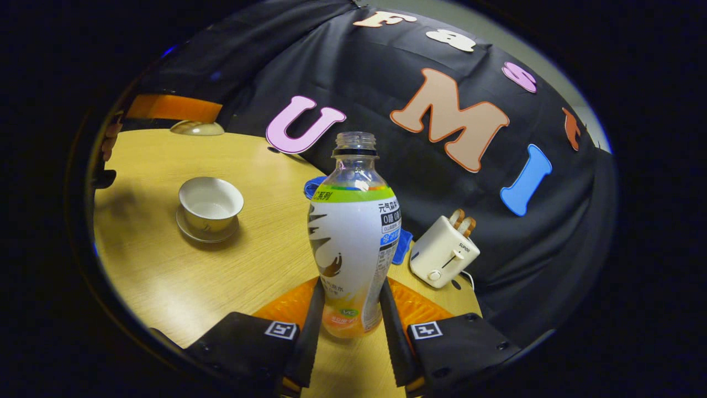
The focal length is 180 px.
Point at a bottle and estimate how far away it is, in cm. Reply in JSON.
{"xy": [354, 221], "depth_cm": 9.1}
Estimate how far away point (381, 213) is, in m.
0.095
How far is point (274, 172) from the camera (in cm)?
49.7
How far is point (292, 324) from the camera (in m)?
0.068
